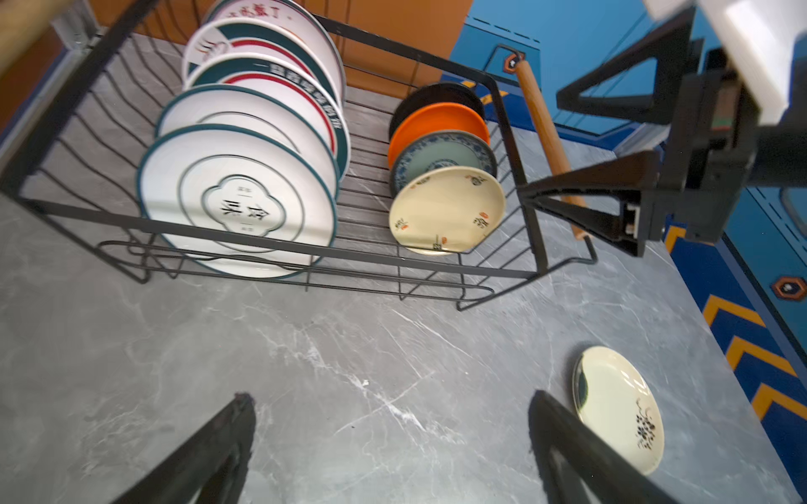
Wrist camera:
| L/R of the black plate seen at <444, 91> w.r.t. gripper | right |
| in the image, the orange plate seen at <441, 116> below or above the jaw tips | above |
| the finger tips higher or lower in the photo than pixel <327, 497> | higher |
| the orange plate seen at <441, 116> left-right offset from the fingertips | right by 7.0 centimetres |
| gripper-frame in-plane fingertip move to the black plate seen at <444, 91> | right by 7.6 centimetres, then up by 9.3 centimetres |
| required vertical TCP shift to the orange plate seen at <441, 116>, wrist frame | up by 6.5 centimetres |
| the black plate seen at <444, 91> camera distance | 38.8 centimetres |
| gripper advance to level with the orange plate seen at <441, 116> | 34.8 centimetres |
